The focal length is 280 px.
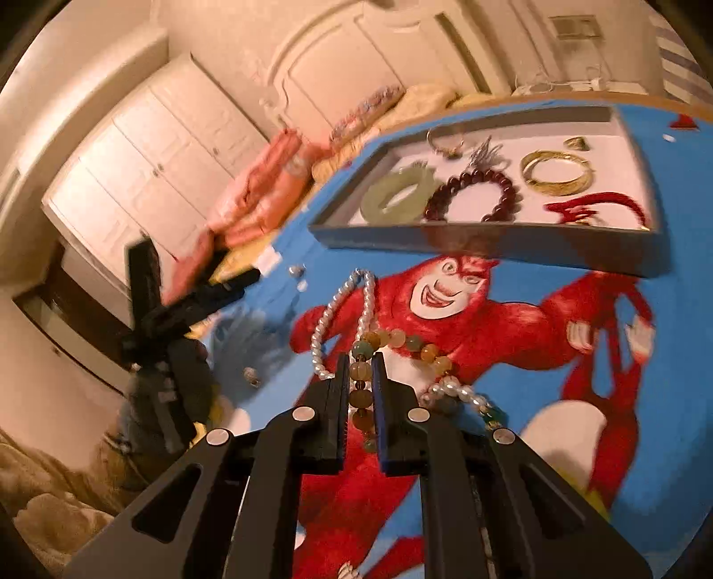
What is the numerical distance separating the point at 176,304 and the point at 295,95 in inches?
66.33

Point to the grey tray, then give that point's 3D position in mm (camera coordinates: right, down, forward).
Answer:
[490,243], at (77, -30, 145)

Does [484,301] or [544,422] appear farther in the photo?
[484,301]

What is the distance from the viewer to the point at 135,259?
7.81 inches

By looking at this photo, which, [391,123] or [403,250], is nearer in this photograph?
[403,250]

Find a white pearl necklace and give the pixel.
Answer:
(322, 328)

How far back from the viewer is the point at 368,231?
213 mm

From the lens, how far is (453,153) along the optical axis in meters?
0.250

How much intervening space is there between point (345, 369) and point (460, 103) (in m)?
1.055

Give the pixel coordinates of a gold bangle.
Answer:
[557, 171]

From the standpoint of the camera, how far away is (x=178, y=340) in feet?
0.749

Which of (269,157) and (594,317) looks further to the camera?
(269,157)

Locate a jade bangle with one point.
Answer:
(394, 197)

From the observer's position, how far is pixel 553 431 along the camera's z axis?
8.2 centimetres

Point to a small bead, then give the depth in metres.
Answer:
(253,376), 0.224 metres

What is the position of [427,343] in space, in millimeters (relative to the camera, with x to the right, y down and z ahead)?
(37, 26, 146)

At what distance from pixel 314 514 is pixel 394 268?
0.177 m

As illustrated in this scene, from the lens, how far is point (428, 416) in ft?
0.254

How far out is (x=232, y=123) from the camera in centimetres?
180.0

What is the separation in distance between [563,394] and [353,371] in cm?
9.6

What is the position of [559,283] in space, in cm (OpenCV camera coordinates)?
(10.7, -0.6, 11.8)

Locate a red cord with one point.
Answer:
(592, 208)

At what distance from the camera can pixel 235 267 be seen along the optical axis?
111.6 cm
